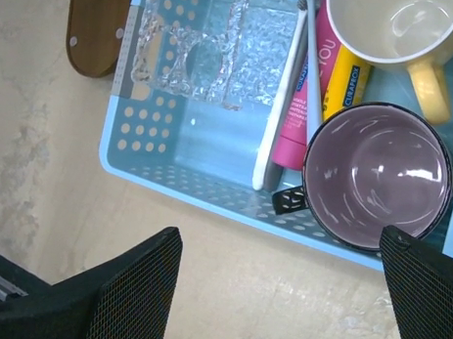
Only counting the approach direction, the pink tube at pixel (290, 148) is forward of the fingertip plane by 15.6 cm.
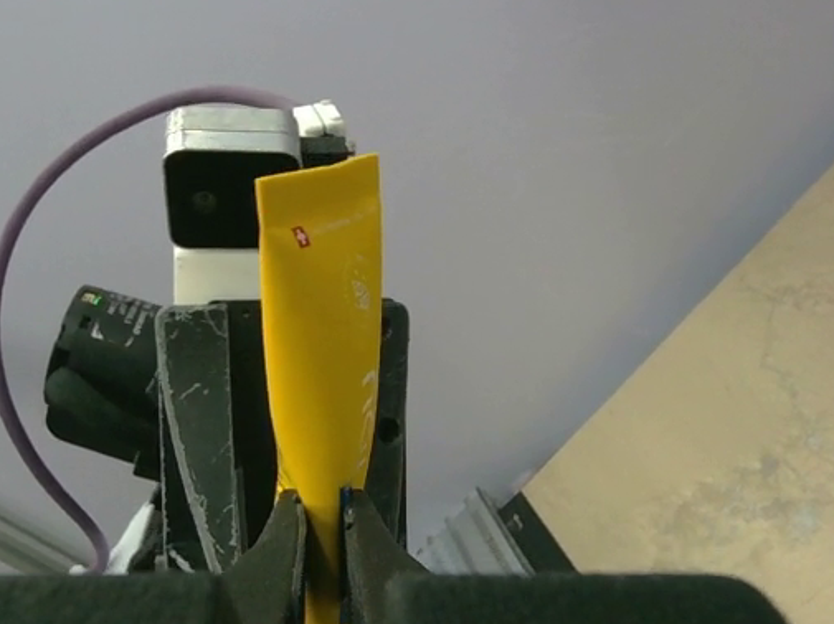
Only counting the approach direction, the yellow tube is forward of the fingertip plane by 1.0 cm.
